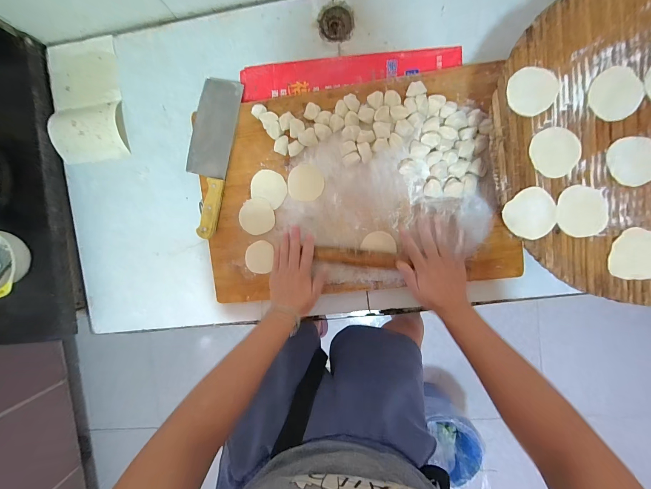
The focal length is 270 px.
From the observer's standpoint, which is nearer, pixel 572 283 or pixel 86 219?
pixel 572 283

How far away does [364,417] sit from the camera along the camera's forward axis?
1.313ft

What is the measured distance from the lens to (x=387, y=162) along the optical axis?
19.02 inches

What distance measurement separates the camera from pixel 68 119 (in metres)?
0.53

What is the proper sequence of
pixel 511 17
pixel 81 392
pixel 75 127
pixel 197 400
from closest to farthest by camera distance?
pixel 197 400, pixel 511 17, pixel 75 127, pixel 81 392

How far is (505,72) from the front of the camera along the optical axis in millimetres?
372

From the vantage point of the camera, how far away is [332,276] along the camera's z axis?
0.51m

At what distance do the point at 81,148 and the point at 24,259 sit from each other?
0.23 metres

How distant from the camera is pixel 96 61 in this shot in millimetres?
535

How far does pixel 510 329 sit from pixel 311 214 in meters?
1.24

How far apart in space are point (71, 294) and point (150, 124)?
1.271 feet

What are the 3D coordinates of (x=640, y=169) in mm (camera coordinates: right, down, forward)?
(416, -98, 361)

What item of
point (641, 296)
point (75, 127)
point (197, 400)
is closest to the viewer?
point (197, 400)

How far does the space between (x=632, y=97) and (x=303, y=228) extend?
0.50 metres

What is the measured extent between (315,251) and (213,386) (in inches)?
9.86

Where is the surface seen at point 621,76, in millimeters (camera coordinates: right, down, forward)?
(389, -221, 360)

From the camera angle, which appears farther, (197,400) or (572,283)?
(572,283)

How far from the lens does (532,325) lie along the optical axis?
119.8 cm

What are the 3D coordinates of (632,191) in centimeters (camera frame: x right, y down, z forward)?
(41.0, -7.1, 36.6)

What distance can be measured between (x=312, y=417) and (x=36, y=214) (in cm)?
62.4

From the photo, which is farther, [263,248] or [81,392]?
[81,392]

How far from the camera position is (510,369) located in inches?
13.74

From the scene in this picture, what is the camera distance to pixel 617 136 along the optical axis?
365 mm
